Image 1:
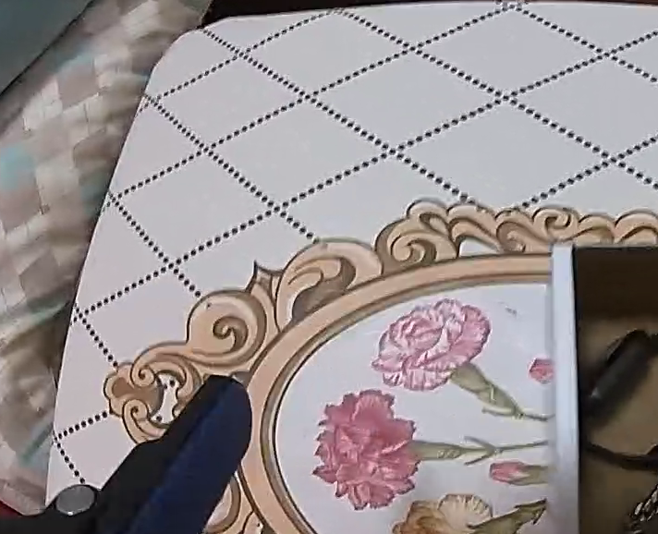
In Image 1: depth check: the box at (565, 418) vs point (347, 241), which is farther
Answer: point (347, 241)
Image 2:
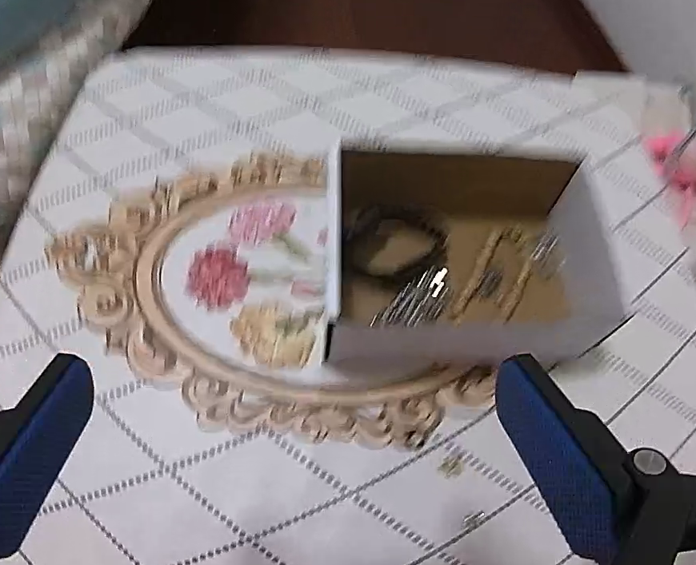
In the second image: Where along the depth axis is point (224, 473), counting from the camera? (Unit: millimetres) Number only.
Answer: 262
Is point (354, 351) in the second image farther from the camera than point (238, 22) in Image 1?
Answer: no
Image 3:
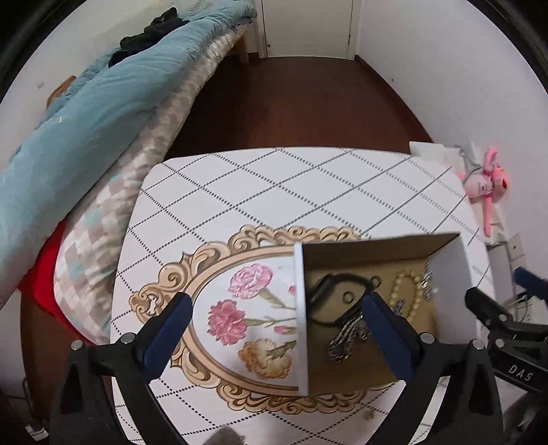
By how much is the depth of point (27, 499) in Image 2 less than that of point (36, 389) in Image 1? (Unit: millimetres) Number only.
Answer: 240
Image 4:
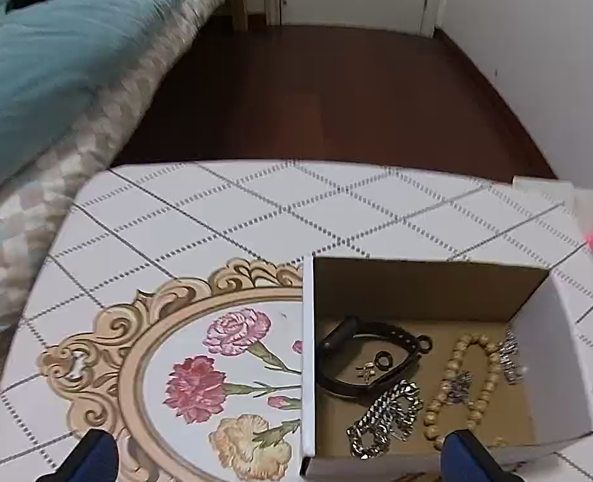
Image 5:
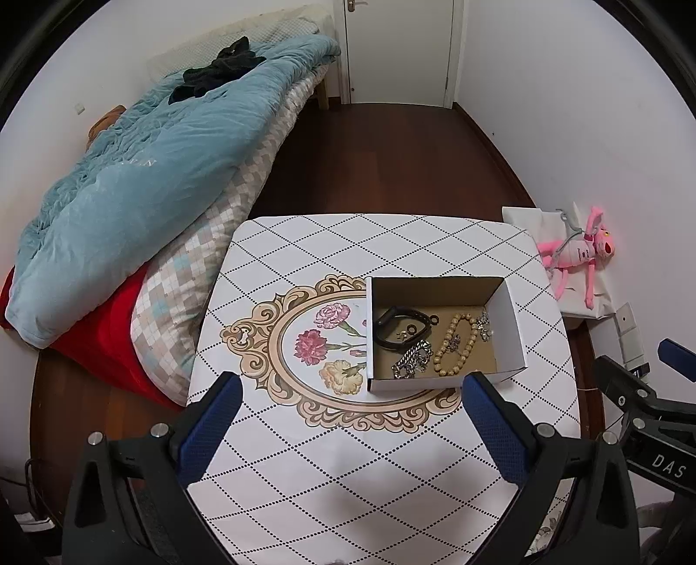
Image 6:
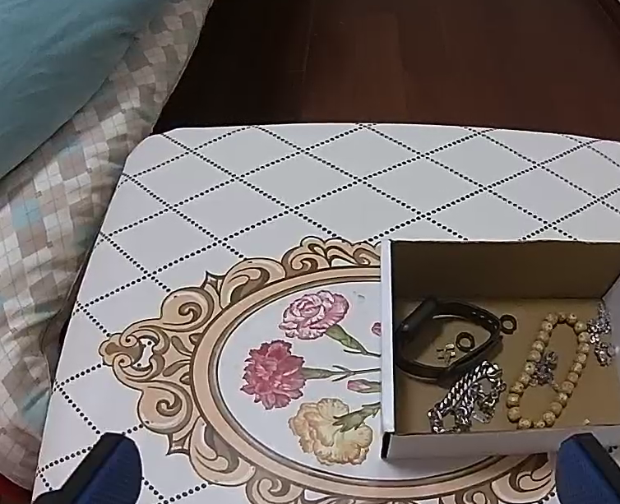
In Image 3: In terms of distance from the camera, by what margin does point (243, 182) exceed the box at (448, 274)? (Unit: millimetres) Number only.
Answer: 105
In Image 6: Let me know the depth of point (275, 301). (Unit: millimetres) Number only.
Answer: 363
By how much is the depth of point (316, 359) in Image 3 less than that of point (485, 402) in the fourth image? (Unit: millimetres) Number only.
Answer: 56
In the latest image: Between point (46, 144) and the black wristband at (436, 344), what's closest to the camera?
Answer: black wristband at (436, 344)
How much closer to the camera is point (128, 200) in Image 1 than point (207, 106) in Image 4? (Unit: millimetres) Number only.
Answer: 1016
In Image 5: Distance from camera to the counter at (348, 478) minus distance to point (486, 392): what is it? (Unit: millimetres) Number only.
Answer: 162
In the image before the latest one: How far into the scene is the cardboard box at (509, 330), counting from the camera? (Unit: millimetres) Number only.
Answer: 279
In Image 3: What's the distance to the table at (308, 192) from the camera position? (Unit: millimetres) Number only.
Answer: 263
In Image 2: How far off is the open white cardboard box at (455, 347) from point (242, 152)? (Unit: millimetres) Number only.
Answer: 222
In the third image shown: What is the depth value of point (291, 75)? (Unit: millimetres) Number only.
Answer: 1254
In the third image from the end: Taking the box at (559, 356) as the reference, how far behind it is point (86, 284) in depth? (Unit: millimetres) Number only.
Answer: 88
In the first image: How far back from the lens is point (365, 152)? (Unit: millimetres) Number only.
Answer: 273
